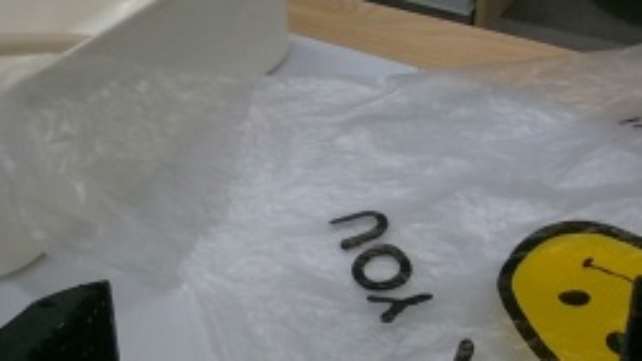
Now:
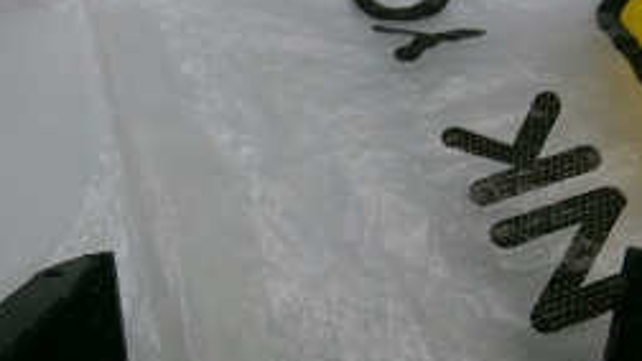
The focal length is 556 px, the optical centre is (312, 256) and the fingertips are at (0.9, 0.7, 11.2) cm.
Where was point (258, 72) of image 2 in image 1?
[303, 332]
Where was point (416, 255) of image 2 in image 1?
out of view
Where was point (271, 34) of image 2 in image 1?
[308, 306]
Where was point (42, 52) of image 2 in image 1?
[172, 325]
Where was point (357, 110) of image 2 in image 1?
[362, 355]
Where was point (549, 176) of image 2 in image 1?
out of view
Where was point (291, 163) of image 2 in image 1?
out of view
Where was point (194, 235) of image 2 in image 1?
out of view
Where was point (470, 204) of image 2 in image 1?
out of view
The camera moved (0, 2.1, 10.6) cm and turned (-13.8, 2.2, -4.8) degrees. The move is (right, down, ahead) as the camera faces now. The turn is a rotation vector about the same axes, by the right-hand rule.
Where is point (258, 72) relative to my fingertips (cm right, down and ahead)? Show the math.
Match in image 1: (303, 332)
Lens distortion: small
With the camera's turn undone = (303, 332) rotated by (13.8, -2.2, 4.8) degrees = (281, 196)
Disparity in y = 196 − 72 = 124 px
Pixels from centre = 196 − 256 = -60 px
Depth = (focal length × move down − pixels from centre × move ahead) ÷ disparity = (556 × 2.1 − (-60) × 10.6) ÷ 124 = (1167.6 − (-636)) ÷ 124 = 1803.6 ÷ 124 = 14.5 cm
Right of the camera = (x − centre x) × depth ÷ focal length = (258 − 312) × 14.5 ÷ 556 = -1.4 cm
Down from the camera = (y − centre y) × depth ÷ focal length = (72 − 256) × 14.5 ÷ 556 = -4.8 cm
Offset = (right, down, depth) − fingertips = (-1.4, -4.8, 14.5) − (0.9, 0.7, 11.2) = (-2.3, -5.5, 3.3) cm
Between the fingers? no
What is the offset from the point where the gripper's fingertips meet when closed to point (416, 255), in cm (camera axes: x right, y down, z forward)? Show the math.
Match in image 1: out of view, so can't triangulate
Depth by eye ≈ 12.0 cm
Right of the camera = (x − centre x) × depth ÷ focal length = (416 − 312) × 12.0 ÷ 556 = 2.2 cm
Down from the camera = (y − centre y) × depth ÷ focal length = (255 − 256) × 12.0 ÷ 556 = 0.0 cm
Offset = (right, down, depth) − fingertips = (2.2, 0.0, 12.0) − (0.9, 0.7, 11.2) = (1.3, -0.7, 0.8) cm
Between the fingers? maybe
